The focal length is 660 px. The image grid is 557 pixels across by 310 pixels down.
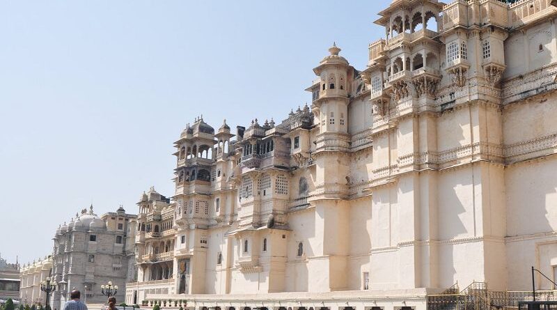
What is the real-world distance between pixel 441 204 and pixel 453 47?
25.9ft

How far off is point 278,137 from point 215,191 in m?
11.4

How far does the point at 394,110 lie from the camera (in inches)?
1476

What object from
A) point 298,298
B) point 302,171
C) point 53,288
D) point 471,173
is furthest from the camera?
point 53,288

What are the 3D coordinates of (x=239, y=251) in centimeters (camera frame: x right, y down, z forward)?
(-301, 741, 5078)

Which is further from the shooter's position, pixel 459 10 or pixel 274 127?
pixel 274 127

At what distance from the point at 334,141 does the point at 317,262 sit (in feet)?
25.8

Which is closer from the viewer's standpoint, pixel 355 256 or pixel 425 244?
pixel 425 244

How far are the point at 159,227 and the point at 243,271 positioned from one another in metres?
25.4

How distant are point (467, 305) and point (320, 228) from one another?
46.5ft

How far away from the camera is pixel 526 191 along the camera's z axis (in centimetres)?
3095

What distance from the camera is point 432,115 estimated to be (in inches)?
1341

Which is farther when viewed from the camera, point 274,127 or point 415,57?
point 274,127

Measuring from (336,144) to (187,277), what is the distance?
23484 mm

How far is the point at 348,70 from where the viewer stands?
44.4m

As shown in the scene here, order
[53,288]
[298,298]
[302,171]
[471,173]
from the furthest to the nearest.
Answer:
[53,288]
[302,171]
[298,298]
[471,173]

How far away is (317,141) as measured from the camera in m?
44.0

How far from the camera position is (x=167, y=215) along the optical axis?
234 feet

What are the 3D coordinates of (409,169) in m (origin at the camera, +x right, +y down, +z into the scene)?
(6.69, 0.75, 34.00)

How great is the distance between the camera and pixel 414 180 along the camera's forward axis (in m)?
33.8

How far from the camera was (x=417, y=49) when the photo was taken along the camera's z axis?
115 ft

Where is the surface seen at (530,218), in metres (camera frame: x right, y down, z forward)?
(11.58, 2.91, 30.45)

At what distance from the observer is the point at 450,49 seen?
33.3 meters
